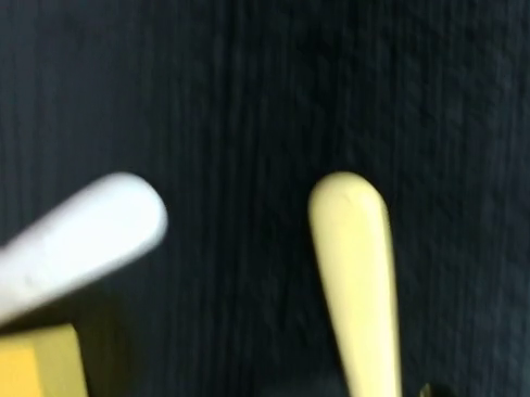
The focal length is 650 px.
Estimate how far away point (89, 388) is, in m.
0.207
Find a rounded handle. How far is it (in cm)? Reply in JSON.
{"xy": [350, 248], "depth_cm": 19.3}
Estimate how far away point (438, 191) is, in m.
0.198
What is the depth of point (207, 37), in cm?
18.9
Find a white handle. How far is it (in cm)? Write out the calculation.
Pixel: (92, 233)
Opposite edges: (53, 208), (92, 282)
Size in pixels = √((92 − 53)² + (282 − 208)²) = 84 px
True size ≈ 2.5 cm
Distance = focal length × true size / size in pixels = 650 × 2.5 / 84 = 19.3 cm
